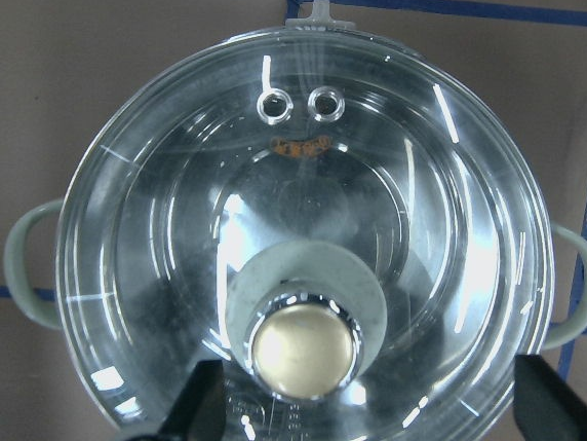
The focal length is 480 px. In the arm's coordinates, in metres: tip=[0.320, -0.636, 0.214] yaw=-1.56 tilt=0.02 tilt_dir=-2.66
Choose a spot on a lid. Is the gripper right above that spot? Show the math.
Lid: pixel (201, 230)
Where the gripper would land: (361, 341)
Error right in the picture: about -0.085 m
Error up in the picture: about 0.025 m
Picture right, in the arm's axes = (cos(yaw), sin(yaw)) = (cos(-1.56), sin(-1.56)) = (0.011, -1.000)
Picture up, in the arm's axes = (-sin(yaw), cos(yaw)) = (1.000, 0.011)
Move = error right * picture right + error up * picture up = -0.085 * (0.011, -1.000) + 0.025 * (1.000, 0.011) = (0.024, 0.085) m
Target = tip + move = (0.320, -0.636) + (0.024, 0.085) = (0.344, -0.551) m
Length of the move = sqrt(0.024^2 + 0.085^2) = 0.088 m
Lined up (within 0.02 m)? 0.088 >= 0.02, so no
